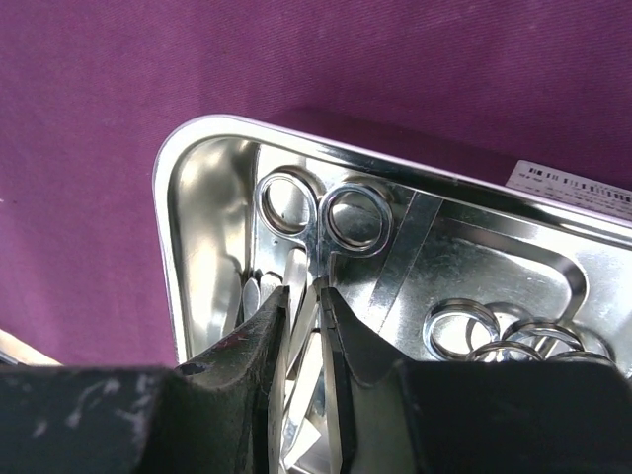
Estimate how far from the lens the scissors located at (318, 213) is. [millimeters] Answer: Roughly 142 millimeters from the viewpoint.
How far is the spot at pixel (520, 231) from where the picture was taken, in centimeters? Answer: Close to 11.8 centimeters.
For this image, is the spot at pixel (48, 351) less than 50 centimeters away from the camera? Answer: yes
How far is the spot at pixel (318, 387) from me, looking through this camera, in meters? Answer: The spot at pixel (318, 387) sits about 0.189 meters away.
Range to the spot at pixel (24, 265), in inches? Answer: About 10.0 inches from the camera.
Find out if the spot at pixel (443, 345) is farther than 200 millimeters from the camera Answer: no
